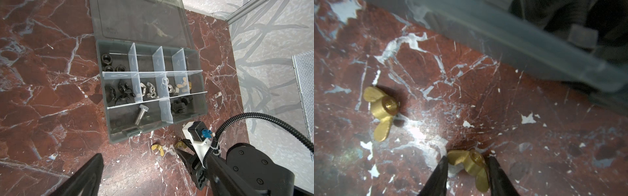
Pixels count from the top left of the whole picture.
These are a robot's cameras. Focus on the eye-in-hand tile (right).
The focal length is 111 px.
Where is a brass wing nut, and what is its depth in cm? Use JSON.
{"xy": [472, 165], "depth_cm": 8.5}
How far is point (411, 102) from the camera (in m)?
0.090
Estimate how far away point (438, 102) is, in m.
0.089
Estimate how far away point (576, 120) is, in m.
0.090
